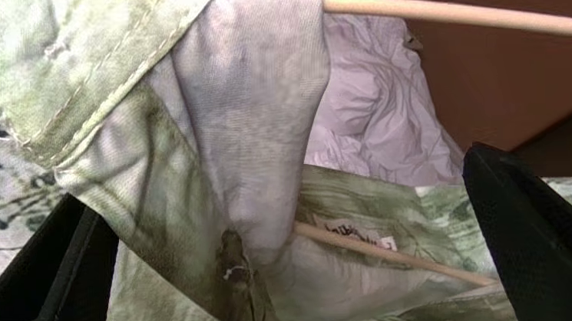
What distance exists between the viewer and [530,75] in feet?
7.757

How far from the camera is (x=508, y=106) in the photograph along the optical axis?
2.494 m

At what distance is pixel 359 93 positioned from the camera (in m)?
1.326

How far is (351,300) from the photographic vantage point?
0.200m
